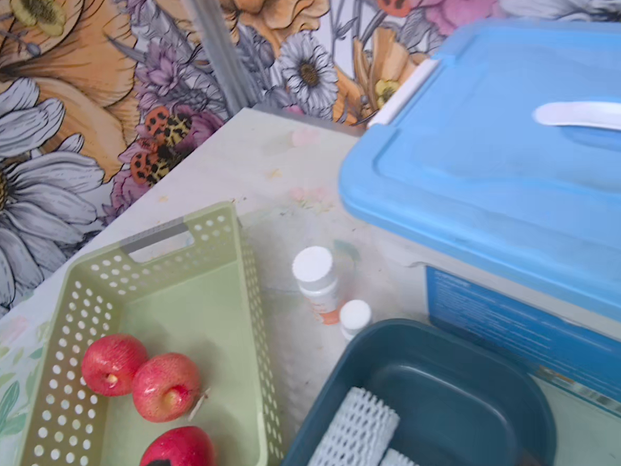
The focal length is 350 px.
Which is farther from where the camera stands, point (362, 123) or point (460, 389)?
point (362, 123)

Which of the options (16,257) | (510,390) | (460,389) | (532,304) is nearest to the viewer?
(532,304)

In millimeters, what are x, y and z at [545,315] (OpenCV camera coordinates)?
(157, 51, 217)

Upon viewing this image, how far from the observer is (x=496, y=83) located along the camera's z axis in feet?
0.915

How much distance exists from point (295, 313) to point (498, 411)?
0.231 metres

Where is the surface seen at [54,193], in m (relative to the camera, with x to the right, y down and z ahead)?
(-0.394, -0.052, 0.602)

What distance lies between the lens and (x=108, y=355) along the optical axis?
370mm

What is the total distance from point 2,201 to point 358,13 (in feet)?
1.848

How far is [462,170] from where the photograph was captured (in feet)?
0.753

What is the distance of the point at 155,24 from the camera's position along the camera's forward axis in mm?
643

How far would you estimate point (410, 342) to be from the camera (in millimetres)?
314

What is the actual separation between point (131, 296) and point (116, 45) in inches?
14.70

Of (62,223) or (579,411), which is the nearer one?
(579,411)

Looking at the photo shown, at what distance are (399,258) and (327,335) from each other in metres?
0.137

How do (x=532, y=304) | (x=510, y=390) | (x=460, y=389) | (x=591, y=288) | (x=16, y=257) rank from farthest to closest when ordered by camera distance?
(x=16, y=257), (x=460, y=389), (x=510, y=390), (x=532, y=304), (x=591, y=288)

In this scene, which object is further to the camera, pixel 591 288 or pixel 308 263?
pixel 308 263

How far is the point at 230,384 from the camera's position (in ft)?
1.236

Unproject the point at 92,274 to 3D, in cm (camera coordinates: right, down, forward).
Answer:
(-26.0, 5.0, 45.2)

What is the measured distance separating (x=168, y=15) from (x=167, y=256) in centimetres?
41.5

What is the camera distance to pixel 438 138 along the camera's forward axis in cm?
25.6

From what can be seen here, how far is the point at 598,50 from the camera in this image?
26.4 centimetres

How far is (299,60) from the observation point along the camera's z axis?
643 mm

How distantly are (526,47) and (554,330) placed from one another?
219 mm
